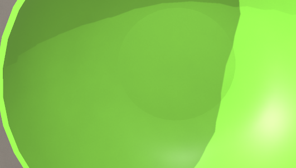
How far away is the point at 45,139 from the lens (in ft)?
0.847

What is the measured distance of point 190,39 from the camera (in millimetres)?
274

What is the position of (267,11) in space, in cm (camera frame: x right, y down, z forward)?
(6.8, -4.2, 25.4)

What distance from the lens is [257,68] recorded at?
0.276 meters

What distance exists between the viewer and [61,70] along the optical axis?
266 millimetres

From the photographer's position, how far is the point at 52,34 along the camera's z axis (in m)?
0.251

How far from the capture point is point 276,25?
0.840 feet

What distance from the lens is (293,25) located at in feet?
0.813

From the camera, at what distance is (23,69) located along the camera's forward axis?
24.1 centimetres

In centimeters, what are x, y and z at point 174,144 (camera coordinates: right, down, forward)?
(1.8, 4.0, 29.4)

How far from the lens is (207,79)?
0.928ft
